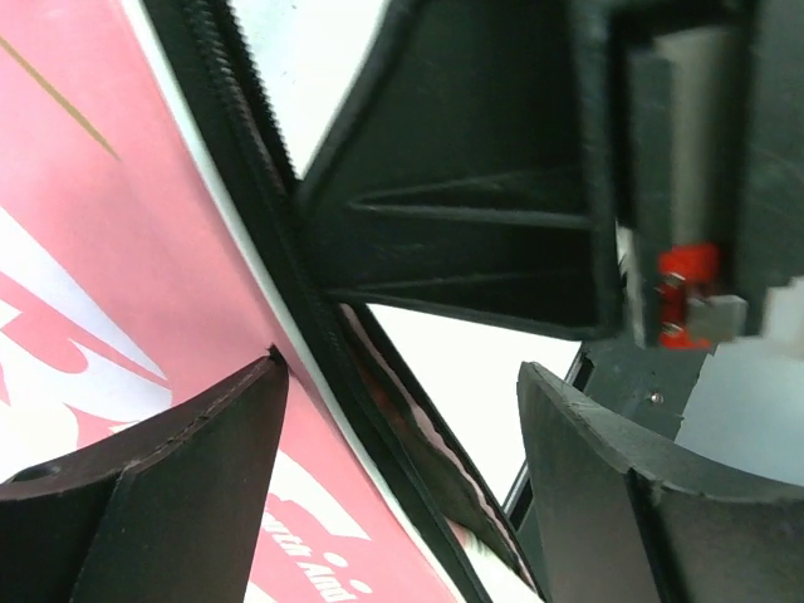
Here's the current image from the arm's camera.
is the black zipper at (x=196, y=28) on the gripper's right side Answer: No
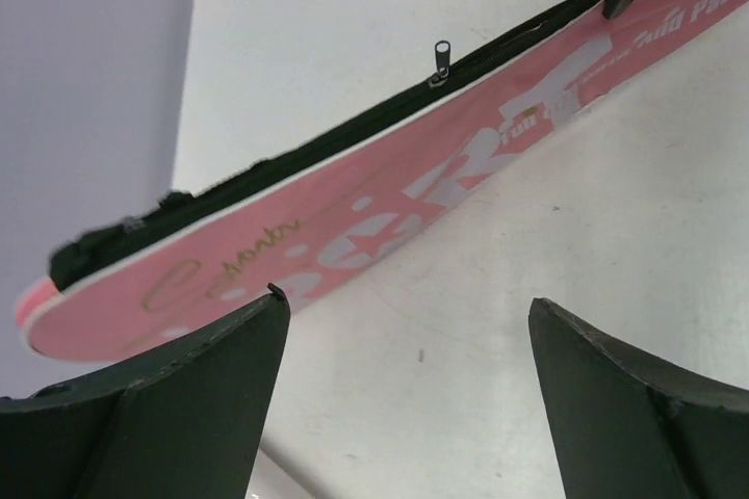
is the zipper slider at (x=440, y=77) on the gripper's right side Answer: Yes
